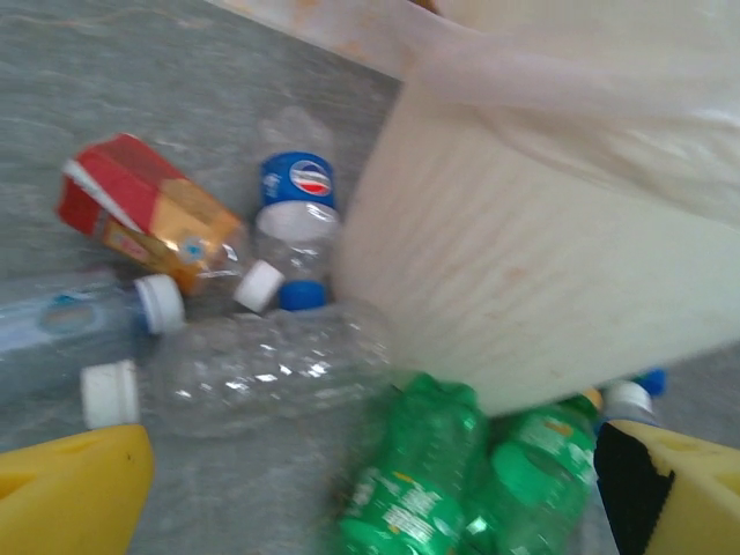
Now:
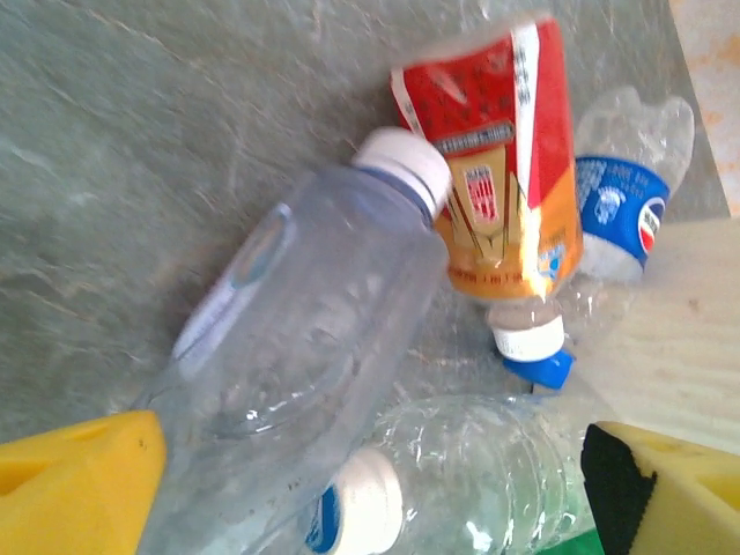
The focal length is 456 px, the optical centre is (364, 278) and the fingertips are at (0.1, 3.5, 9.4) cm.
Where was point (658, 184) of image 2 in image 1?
[296, 155]
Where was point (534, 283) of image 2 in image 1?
[198, 265]
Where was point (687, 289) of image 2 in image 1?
[356, 196]
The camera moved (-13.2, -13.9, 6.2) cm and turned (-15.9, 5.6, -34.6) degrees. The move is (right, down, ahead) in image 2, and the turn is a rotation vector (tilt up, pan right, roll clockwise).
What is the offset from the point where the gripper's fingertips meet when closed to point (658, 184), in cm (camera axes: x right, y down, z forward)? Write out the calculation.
Same point in image 1: (296, 155)
Lens distortion: small
Corrected for the turn = (296, 155) rotated by (15.9, -5.6, 34.6) degrees = (376, -25)
Shift in x = 376 − 658 = -282 px
Pixels from centre = 376 − 364 = 12 px
Depth = (focal length × move right − pixels from centre × move ahead) / shift = (456 × (-13.2) − 12 × 6.2) / (-282) = (-6019.2 − 74.4) / (-282) = -6093.6 / (-282) = 21.6 cm
Right of the camera ≈ 14.1 cm
Down from the camera ≈ -4.5 cm
Offset = (right, down, depth) − fingertips = (14.1, -4.5, 21.6) − (0.1, 3.5, 9.4) = (14.0, -8.0, 12.2) cm
Between the fingers? no
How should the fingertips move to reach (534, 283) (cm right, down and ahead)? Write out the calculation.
Same point in image 1: (198, 265)
Lens distortion: small
Corrected for the turn = (198, 265) rotated by (15.9, -5.6, 34.6) degrees = (214, 18)
Shift in x = 214 − 534 = -320 px
Pixels from centre = 214 − 364 = -150 px
Depth = (focal length × move right − pixels from centre × move ahead) / shift = (456 × (-13.2) − (-150) × 6.2) / (-320) = (-6019.2 − (-930)) / (-320) = -5089.2 / (-320) = 15.9 cm
Right of the camera = (x − centre x) × depth / focal length = (534 − 364) × 15.9 / 456 = 5.9 cm
Down from the camera = (y − centre y) × depth / focal length = (283 − 278) × 15.9 / 456 = 0.2 cm
Offset = (right, down, depth) − fingertips = (5.9, 0.2, 15.9) − (0.1, 3.5, 9.4) = (5.8, -3.3, 6.5) cm
Between the fingers? no
